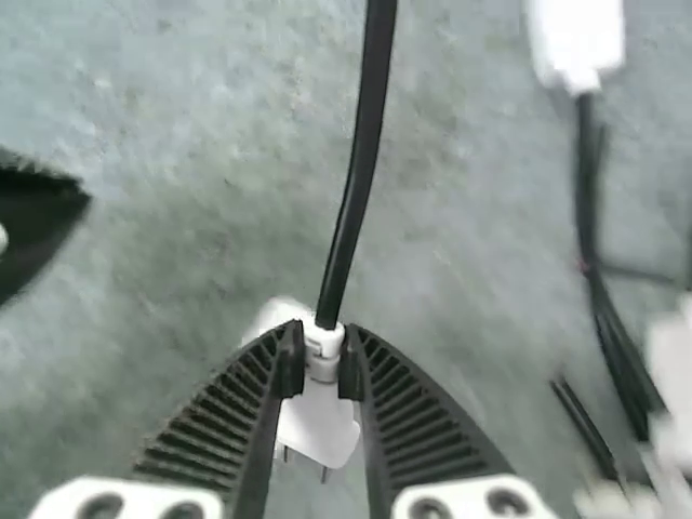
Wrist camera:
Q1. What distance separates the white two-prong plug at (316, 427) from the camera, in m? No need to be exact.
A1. 0.13 m

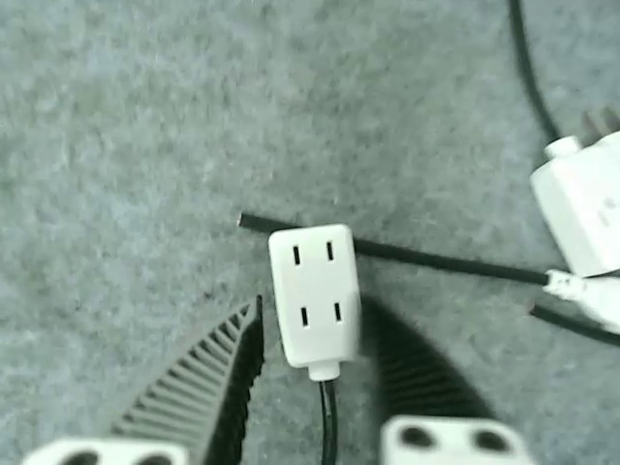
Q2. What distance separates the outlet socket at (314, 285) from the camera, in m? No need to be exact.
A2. 0.15 m

